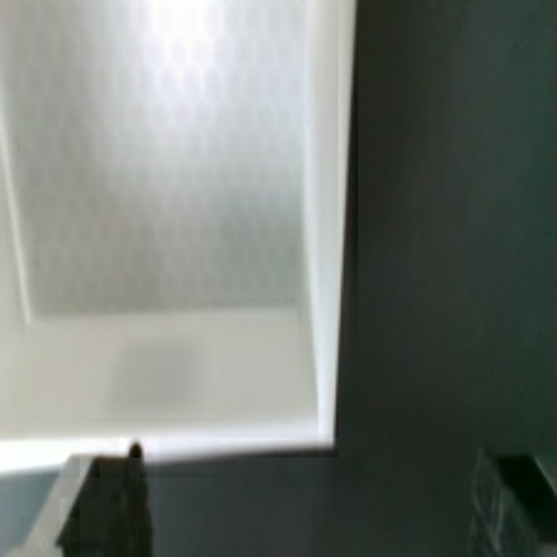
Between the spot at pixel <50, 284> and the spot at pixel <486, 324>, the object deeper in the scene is the spot at pixel <486, 324>.
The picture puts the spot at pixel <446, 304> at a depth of 16.0 cm.
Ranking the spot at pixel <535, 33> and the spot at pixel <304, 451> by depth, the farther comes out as the spot at pixel <304, 451>.
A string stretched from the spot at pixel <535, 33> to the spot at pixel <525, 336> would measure 7.1 cm.
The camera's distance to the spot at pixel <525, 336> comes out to 16.8 cm.
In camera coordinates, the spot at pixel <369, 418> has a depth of 16.9 cm.
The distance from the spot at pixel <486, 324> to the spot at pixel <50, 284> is 16.8 cm.
